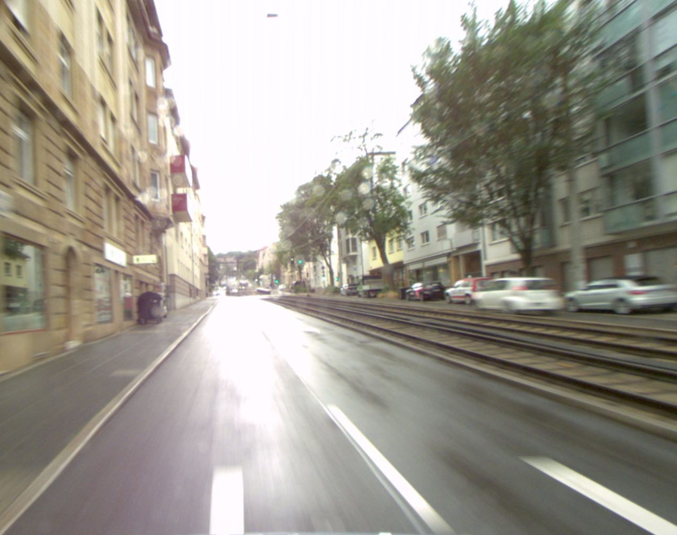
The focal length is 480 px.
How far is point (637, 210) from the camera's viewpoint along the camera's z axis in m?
25.4

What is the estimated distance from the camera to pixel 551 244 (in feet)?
104

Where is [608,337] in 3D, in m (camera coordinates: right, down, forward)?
(6.35, 1.80, 13.96)

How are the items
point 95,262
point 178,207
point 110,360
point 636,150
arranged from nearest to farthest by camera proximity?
point 110,360
point 95,262
point 636,150
point 178,207

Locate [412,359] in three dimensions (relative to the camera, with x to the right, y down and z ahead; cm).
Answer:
(143, 205, 1119)

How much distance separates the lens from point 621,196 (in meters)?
27.1

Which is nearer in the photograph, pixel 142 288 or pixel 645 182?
pixel 142 288

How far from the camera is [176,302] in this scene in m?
33.7

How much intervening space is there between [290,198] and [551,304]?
2301 inches

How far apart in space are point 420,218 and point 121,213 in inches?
1390

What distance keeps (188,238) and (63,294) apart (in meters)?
34.9

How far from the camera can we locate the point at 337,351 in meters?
12.7

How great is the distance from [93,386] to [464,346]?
9777 millimetres

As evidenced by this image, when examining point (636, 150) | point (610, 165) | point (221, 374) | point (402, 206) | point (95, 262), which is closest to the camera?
point (221, 374)

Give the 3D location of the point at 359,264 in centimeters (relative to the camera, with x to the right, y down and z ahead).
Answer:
(187, -30, 7386)

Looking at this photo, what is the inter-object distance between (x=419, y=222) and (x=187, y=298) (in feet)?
77.7

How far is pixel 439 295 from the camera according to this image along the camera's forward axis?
37637 mm

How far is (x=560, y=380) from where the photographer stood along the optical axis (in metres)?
9.65

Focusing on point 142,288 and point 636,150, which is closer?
point 142,288

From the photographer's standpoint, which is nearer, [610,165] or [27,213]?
[27,213]

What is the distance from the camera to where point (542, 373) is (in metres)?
10.1

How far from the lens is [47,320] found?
975 centimetres

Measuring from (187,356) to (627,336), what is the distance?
36.6 ft
